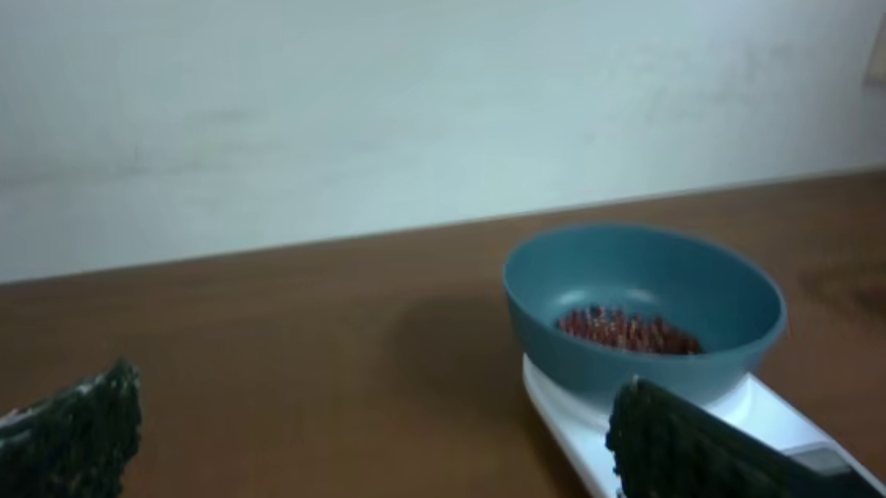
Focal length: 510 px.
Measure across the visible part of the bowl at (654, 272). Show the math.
Physical size ≈ 16.0 cm
Edge pixels: (514, 325), (784, 303)
Size in the image = √((784 - 514)² + (325 - 303)²) = 271 px
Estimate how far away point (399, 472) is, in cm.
33.4
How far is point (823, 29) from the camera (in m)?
0.673
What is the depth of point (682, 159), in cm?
71.1
